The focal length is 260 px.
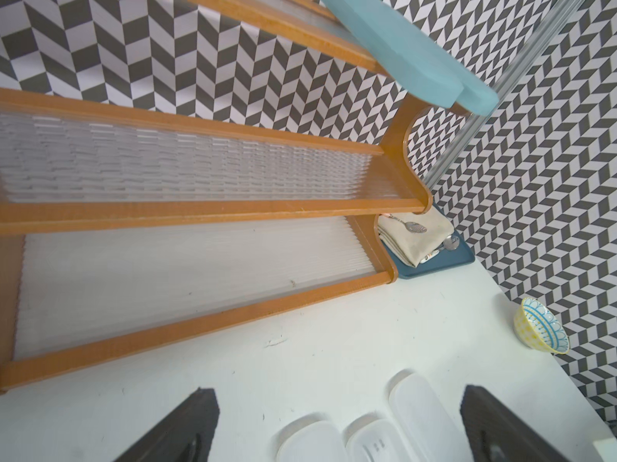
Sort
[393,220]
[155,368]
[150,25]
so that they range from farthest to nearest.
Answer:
[393,220], [150,25], [155,368]

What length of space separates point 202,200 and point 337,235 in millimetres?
300

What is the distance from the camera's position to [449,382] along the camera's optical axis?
40.6 cm

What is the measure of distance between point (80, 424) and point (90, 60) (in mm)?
357

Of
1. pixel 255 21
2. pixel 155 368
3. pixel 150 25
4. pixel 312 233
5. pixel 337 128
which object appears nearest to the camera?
pixel 255 21

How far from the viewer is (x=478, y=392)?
77mm

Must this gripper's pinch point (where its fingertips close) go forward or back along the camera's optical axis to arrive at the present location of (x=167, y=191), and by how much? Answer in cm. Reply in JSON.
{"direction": "forward", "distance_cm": 14.5}

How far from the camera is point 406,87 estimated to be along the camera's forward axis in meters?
0.214

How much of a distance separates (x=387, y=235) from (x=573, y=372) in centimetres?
57.5

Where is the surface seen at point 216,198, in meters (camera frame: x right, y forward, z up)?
(-0.085, 0.251, 0.028)

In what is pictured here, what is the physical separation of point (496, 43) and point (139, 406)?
2.709 feet

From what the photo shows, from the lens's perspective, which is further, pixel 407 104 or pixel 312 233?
pixel 312 233

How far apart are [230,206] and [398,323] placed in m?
0.348

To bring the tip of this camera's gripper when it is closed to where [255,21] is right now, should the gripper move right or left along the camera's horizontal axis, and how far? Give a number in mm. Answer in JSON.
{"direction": "left", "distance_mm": 40}

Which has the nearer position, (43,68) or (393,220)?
(43,68)

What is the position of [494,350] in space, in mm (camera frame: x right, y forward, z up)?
(372, 484, -223)

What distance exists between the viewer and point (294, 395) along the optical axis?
0.315 m

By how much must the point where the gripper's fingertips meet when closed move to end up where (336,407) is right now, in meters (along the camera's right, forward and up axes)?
(0.031, 0.232, -0.159)

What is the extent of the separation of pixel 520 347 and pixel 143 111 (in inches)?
29.43

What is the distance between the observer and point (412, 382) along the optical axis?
38.1cm

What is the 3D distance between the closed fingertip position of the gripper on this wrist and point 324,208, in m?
0.224

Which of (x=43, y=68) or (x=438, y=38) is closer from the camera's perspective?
(x=43, y=68)

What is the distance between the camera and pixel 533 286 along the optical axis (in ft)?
2.088

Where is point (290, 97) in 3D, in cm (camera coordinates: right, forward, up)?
(-2.7, 44.4, 20.7)

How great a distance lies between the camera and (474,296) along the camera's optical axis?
0.565 metres

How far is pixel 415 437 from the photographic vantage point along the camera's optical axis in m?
0.333

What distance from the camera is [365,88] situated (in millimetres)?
491
